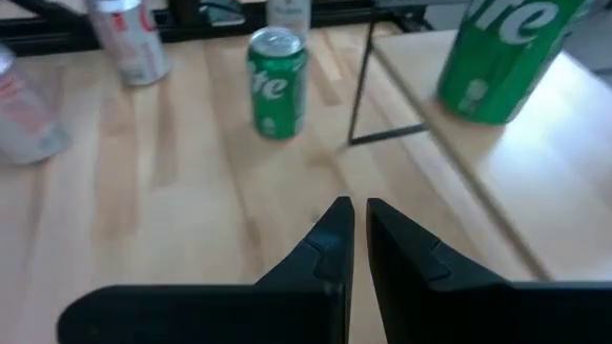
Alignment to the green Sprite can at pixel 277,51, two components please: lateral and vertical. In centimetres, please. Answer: left: 7 cm, up: 4 cm
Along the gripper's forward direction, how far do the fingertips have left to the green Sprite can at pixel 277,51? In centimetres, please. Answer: roughly 26 cm
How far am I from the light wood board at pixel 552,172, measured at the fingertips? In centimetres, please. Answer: roughly 19 cm
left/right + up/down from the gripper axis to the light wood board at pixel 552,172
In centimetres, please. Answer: right: 14 cm, down: 4 cm
